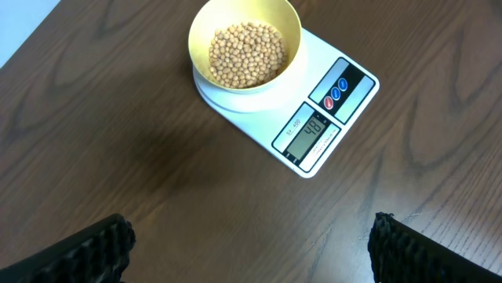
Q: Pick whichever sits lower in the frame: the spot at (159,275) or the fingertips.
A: the spot at (159,275)
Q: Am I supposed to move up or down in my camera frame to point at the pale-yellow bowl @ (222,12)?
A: up
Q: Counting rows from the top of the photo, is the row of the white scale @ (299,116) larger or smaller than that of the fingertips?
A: smaller
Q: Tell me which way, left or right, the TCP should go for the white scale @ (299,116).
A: right
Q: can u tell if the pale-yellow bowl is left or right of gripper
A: left
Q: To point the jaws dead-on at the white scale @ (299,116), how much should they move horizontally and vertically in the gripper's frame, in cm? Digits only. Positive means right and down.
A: [5.6, 3.5]
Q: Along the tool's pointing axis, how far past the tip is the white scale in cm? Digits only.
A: 21.5
